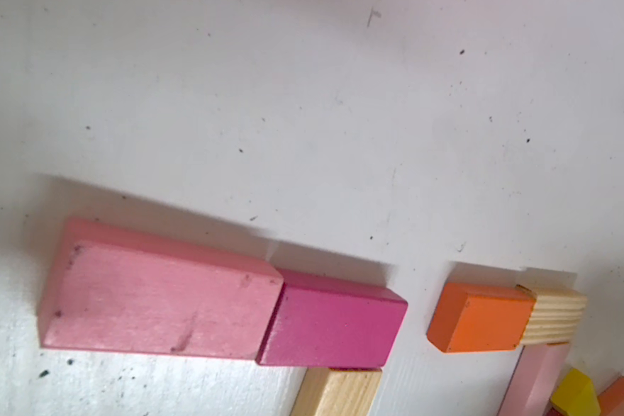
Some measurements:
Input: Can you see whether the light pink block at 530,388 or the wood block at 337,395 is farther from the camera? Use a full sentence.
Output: In this photo, of the light pink block at 530,388 and the wood block at 337,395, the more distant one is the light pink block.
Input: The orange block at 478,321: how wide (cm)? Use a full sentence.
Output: The orange block at 478,321 is roughly 3.2 centimetres across.
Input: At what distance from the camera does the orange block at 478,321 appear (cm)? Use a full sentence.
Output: The orange block at 478,321 is at a depth of 22.9 centimetres.
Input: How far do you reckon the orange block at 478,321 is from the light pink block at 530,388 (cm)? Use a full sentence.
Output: The straight-line distance between the orange block at 478,321 and the light pink block at 530,388 is 9.2 centimetres.
